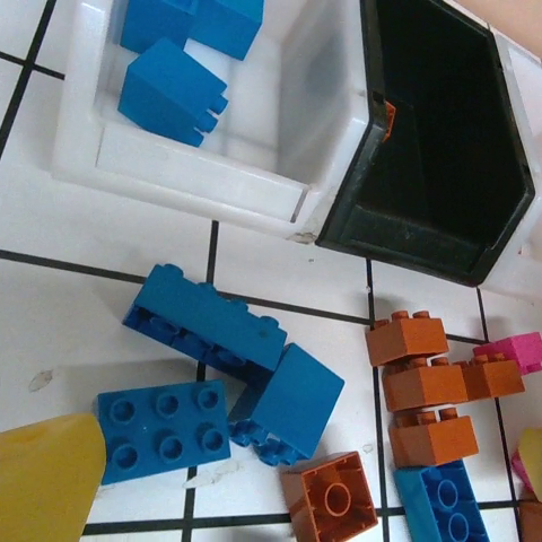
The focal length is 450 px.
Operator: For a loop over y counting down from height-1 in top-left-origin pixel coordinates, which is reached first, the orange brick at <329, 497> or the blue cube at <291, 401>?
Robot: The orange brick.
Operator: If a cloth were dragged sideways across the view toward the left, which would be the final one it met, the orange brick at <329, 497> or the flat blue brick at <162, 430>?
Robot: The flat blue brick.
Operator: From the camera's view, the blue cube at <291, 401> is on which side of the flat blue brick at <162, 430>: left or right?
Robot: Right.
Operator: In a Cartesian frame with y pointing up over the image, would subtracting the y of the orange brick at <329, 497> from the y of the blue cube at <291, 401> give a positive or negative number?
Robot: Positive.
